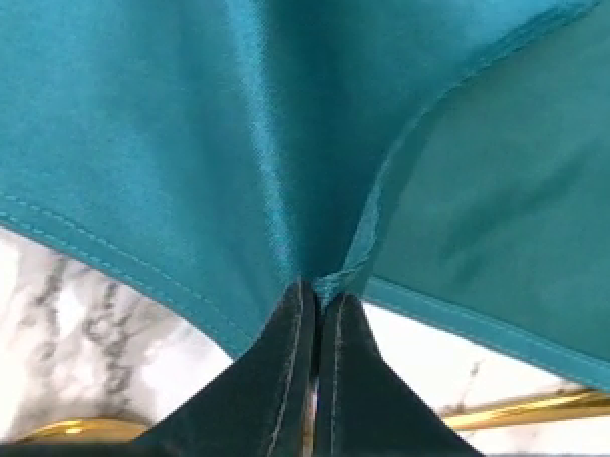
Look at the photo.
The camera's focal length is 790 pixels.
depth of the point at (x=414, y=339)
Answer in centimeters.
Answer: 22.5 centimeters.
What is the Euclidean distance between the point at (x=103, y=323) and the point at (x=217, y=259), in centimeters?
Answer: 5.1 centimeters.
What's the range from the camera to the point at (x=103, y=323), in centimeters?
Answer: 22.6 centimeters.
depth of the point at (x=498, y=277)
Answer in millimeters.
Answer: 218 millimeters.
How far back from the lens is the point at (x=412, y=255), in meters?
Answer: 0.216 meters.
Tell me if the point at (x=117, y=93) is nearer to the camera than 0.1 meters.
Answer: No.
